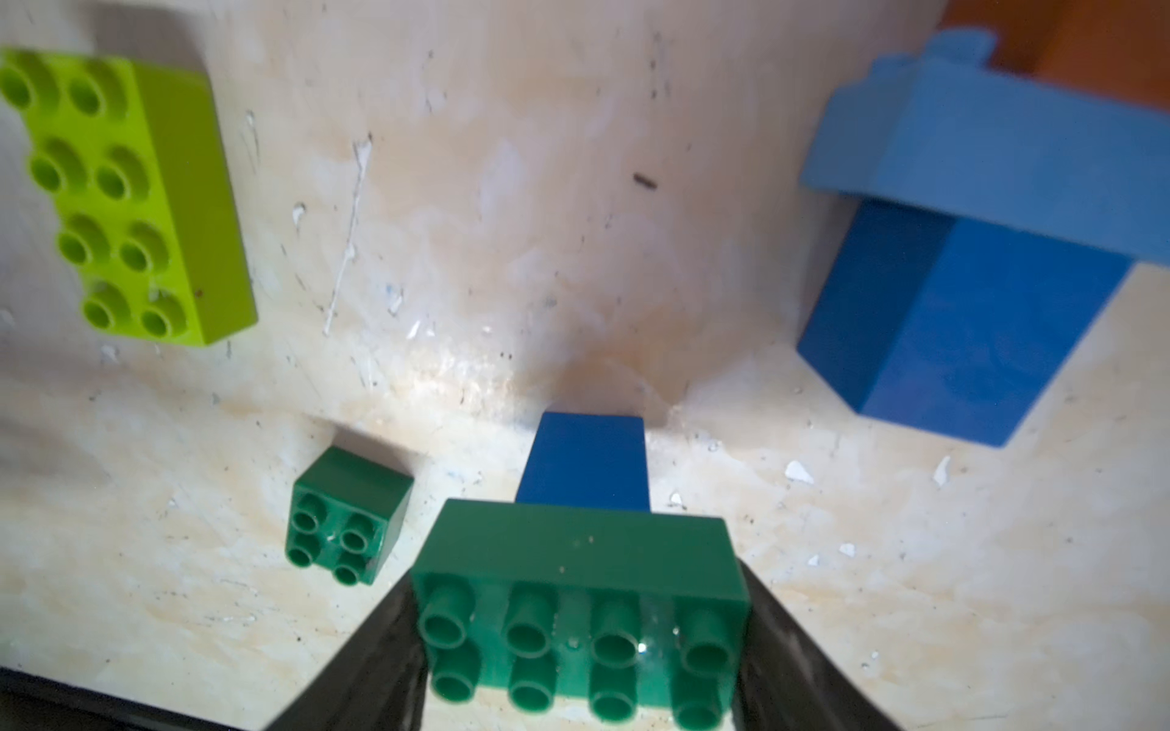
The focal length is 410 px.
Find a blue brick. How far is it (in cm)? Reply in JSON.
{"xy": [587, 458], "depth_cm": 11.0}
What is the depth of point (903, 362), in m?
0.08
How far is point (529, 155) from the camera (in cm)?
10.4
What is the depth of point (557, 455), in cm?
11.1
